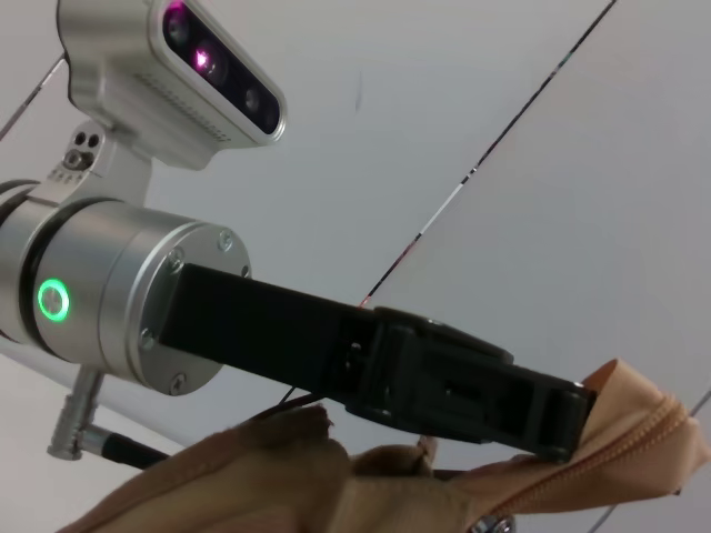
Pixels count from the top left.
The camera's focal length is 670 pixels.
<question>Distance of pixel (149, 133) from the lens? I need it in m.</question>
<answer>roughly 0.209 m</answer>
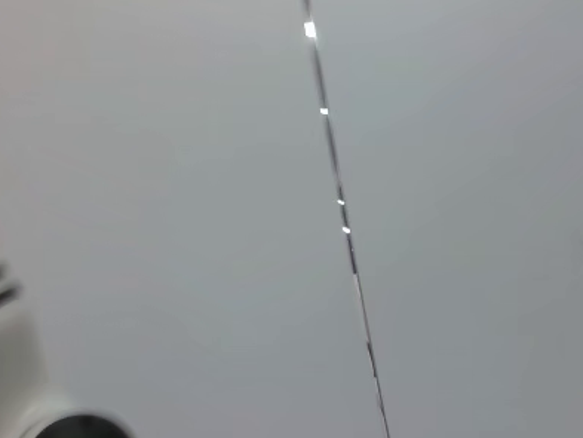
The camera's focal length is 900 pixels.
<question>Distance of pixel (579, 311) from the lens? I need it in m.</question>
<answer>roughly 0.882 m</answer>
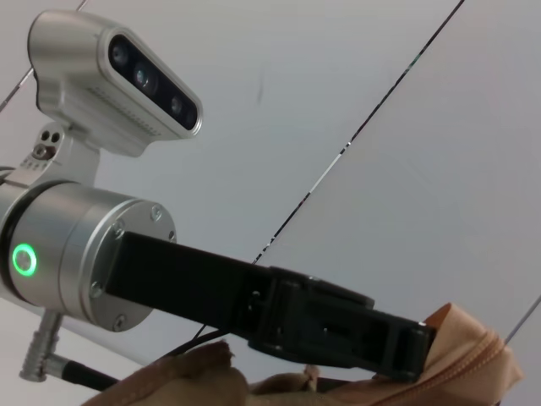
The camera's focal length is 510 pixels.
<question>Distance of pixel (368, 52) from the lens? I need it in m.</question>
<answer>roughly 0.753 m</answer>
